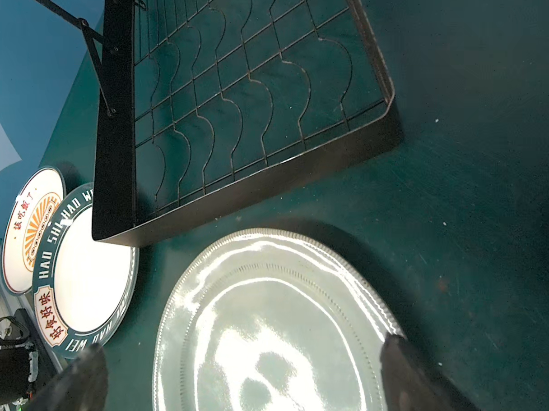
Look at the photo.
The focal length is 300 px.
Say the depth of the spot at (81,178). approx. 458 mm
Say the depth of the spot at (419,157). approx. 232 mm
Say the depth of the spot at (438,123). approx. 230 mm
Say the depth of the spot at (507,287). approx. 199 mm
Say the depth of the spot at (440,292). approx. 213 mm
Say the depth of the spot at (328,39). approx. 275 mm
